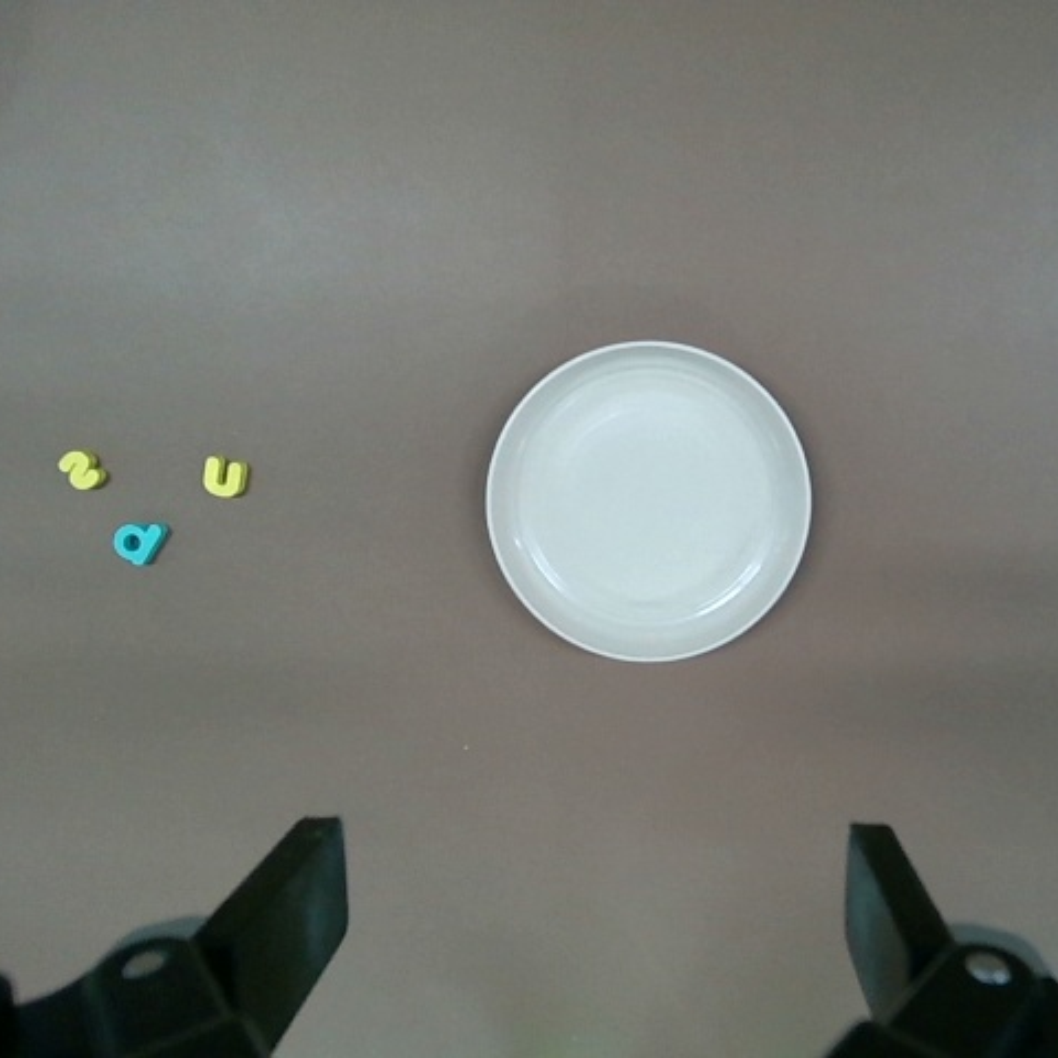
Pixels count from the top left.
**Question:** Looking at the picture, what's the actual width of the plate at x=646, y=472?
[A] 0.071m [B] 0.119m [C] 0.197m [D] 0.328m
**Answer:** [C] 0.197m

